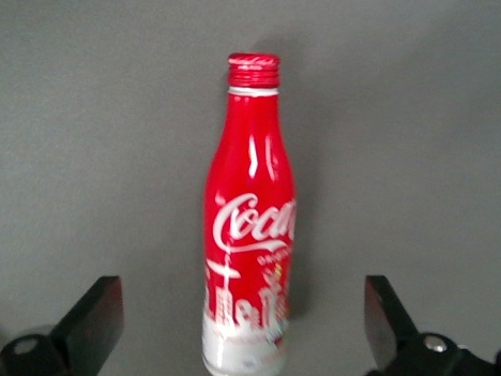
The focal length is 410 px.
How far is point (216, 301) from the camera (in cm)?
20.8
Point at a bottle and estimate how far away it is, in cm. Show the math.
Pixel: (249, 216)
Opposite edges: (203, 219), (294, 220)
Size in the image = sqrt((294 - 203)^2 + (220 - 219)^2) = 91 px
Physical size ≈ 4.6 cm
Depth = focal length * physical size / size in the image = 410 * 4.6 / 91 = 20.7 cm
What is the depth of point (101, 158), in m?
0.246
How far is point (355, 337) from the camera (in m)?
0.282
